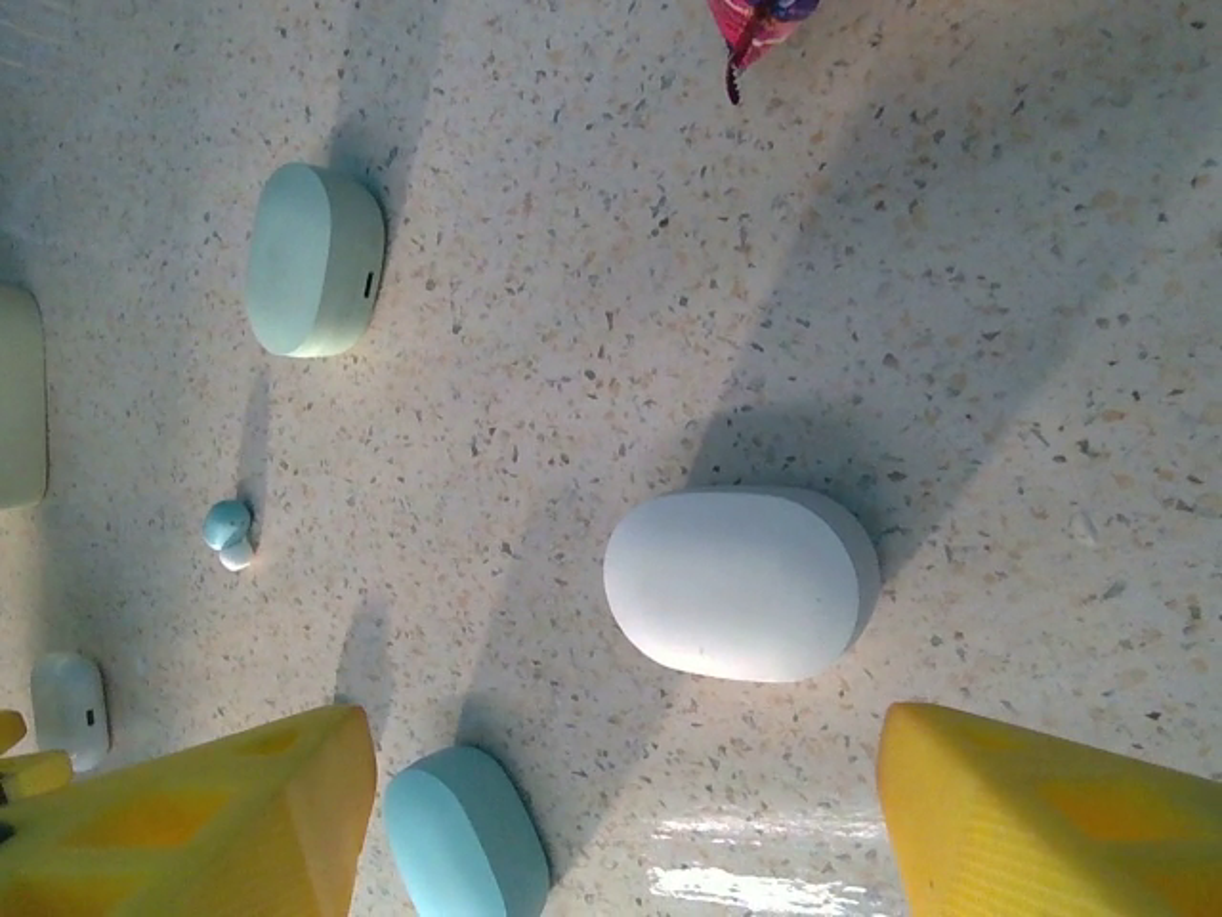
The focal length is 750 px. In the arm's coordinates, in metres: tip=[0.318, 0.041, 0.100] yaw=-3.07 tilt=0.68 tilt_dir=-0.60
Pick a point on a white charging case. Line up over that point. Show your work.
White charging case: pixel (65, 682)
Where the gripper would land: (805, 620)
Gap right in the image: about -0.386 m
Gap up in the image: about -0.086 m
Image right, in the arm's axes = (cos(yaw), sin(yaw)) = (cos(-3.07), sin(-3.07)) = (-0.997, -0.072)
Image up, in the arm's axes = (-sin(yaw), cos(yaw)) = (0.072, -0.997)
Move = gap right * image right + gap up * image up = -0.386 * (-0.997, -0.072) + (-0.086) * (0.072, -0.997) = (0.379, 0.114) m
New position = tip + move = (0.318, 0.041) + (0.379, 0.114) = (0.697, 0.155) m
Distance to move = sqrt(0.379^2 + 0.114^2) = 0.396 m
Lined up already (within 0.02 m)? 0.396 >= 0.02, so no
